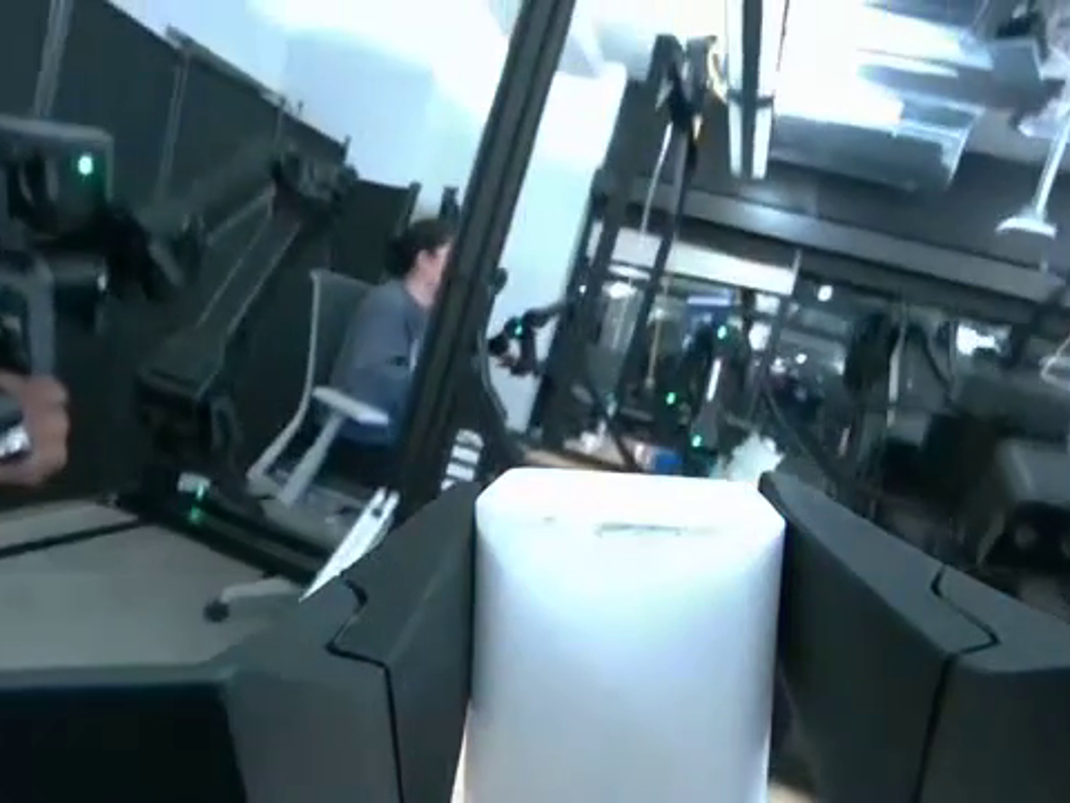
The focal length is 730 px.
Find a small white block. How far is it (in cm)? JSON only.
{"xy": [629, 636], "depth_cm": 8.7}
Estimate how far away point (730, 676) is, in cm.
8.8
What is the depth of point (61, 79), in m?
2.31
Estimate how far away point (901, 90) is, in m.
3.52
